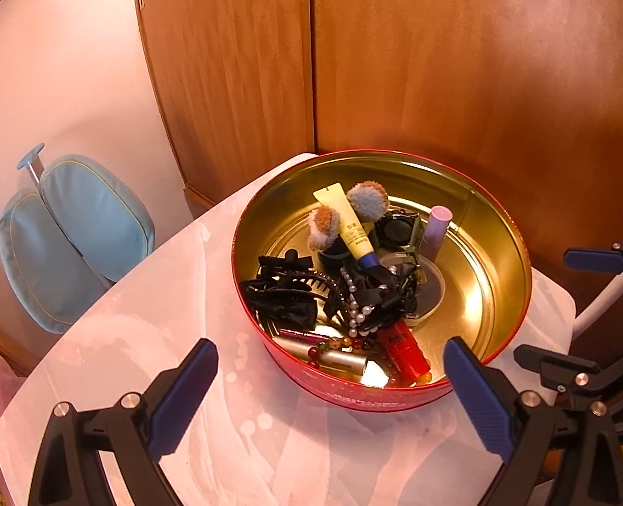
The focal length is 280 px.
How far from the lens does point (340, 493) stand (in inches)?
6.36

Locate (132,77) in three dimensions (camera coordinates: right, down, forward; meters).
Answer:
(-0.621, -0.602, 0.676)

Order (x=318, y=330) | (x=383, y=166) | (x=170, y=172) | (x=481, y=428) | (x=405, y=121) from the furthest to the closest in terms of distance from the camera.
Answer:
1. (x=170, y=172)
2. (x=405, y=121)
3. (x=383, y=166)
4. (x=318, y=330)
5. (x=481, y=428)

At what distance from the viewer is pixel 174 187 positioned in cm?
108.0

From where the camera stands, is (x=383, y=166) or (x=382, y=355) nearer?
(x=382, y=355)

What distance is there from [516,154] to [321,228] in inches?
10.19

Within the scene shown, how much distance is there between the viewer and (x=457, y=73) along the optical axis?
251 millimetres

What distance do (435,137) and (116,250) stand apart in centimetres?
74.4

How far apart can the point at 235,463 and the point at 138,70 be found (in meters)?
1.09

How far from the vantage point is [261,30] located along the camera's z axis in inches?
14.09

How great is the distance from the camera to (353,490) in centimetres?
16.2

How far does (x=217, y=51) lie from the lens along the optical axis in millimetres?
459

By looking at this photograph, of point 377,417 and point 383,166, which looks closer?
point 377,417

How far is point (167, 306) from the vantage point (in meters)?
0.29

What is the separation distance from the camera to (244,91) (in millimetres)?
491

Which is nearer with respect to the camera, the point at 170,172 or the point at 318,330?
the point at 318,330

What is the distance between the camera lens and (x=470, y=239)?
11.89 inches

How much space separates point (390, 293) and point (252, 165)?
21.33 inches

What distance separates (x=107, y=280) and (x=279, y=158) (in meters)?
0.59

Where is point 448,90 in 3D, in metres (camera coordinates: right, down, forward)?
(0.164, -0.202, 0.274)

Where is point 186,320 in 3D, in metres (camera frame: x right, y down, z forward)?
(-0.135, 0.071, 0.274)

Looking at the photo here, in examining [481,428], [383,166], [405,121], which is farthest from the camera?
[405,121]

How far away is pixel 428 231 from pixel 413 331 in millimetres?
98
